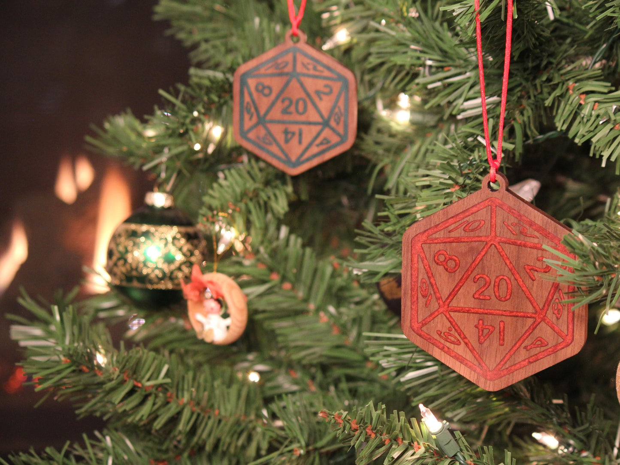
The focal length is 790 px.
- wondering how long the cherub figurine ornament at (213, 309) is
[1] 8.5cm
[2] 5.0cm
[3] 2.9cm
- 2
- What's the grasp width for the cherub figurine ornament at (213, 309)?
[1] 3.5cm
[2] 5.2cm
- 1
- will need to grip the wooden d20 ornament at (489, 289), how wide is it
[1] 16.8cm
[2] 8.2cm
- 2
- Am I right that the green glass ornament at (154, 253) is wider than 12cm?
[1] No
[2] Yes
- 1
